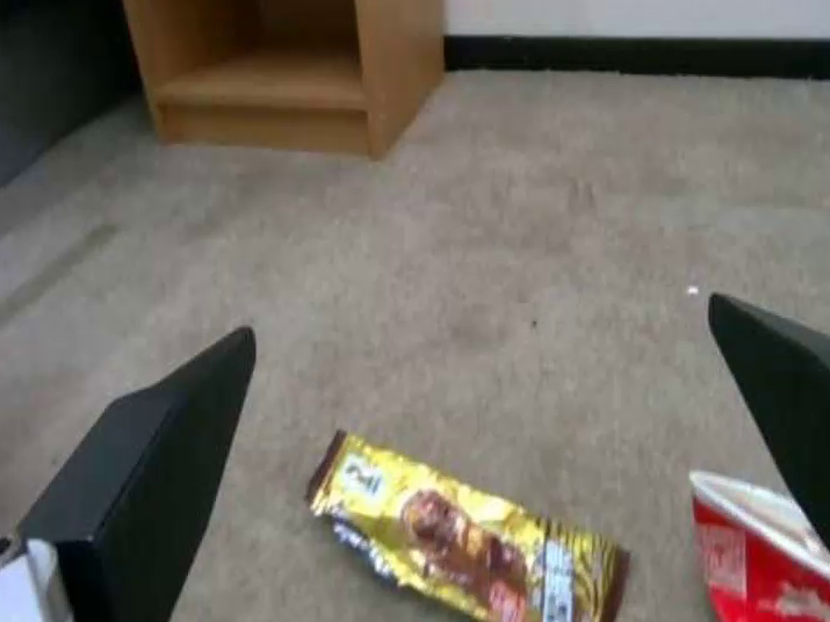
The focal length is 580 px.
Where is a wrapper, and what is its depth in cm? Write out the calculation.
Pixel: (468, 550)
Edge pixels: (317, 468), (613, 618)
Apparent size = sqrt((613 - 317)^2 + (618 - 468)^2) = 332 px
Real size ≈ 20.2 cm
Depth = focal length * real size / apparent size = 580 * 20.2 / 332 = 35.3 cm
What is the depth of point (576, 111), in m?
0.87
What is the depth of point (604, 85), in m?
0.94
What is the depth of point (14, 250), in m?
0.71
